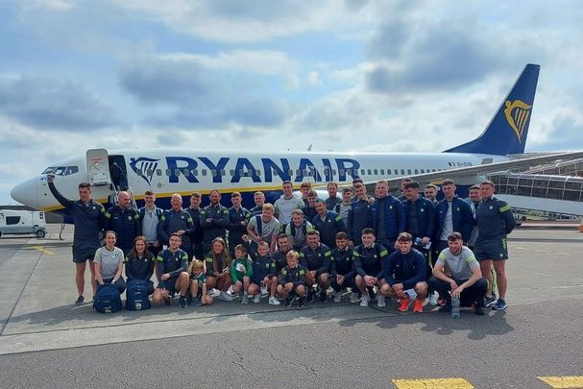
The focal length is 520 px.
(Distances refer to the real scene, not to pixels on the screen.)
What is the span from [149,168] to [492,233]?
536 inches

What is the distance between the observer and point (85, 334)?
21.3 ft

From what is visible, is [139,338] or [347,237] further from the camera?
[347,237]

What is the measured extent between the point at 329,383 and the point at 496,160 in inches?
1157

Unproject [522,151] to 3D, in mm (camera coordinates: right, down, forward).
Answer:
(14732, -2751, 33062)

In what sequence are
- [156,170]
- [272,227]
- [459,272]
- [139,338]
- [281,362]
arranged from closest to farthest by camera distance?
[281,362], [139,338], [459,272], [272,227], [156,170]

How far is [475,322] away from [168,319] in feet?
13.9

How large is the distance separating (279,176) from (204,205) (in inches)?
149

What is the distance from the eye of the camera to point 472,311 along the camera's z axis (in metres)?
7.69

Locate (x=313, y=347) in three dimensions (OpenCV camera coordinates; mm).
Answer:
(248, 1714, 5832)

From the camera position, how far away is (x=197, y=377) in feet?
15.9

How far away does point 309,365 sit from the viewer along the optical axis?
5.18 meters

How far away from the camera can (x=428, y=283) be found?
25.8 ft

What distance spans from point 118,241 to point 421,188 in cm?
1817

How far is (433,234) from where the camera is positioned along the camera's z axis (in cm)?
896

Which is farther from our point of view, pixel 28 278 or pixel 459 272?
pixel 28 278

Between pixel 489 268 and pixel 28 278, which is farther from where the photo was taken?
pixel 28 278

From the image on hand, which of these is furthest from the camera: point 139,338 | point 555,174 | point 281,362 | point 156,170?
point 555,174

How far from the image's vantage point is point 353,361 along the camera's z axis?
5285 mm

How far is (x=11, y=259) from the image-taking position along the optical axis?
1497 cm

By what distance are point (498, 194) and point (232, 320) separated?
147 ft

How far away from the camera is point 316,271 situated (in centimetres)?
849

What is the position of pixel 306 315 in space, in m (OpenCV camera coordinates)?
(0.22, 1.75, 7.52)
